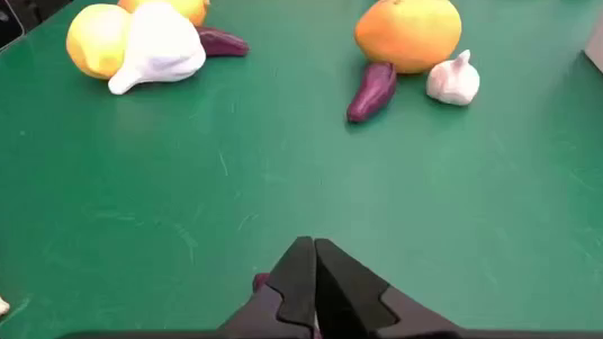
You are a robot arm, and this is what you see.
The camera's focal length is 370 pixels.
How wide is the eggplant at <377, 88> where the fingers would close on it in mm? roughly 22 mm
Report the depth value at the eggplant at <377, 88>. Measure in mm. 250 mm.
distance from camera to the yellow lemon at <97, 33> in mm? Looks like 256 mm.
